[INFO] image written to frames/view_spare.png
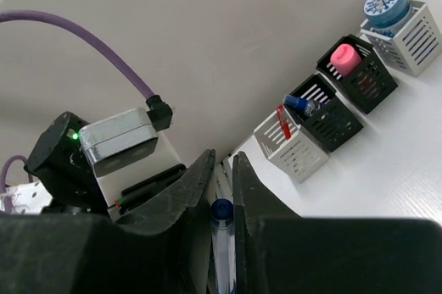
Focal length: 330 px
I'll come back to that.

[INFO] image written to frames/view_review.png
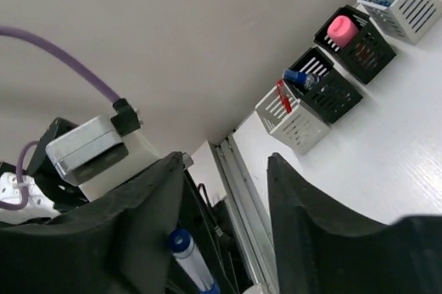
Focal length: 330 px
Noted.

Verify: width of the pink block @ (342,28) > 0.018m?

Yes.

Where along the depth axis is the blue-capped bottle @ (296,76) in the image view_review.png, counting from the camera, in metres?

0.598m.

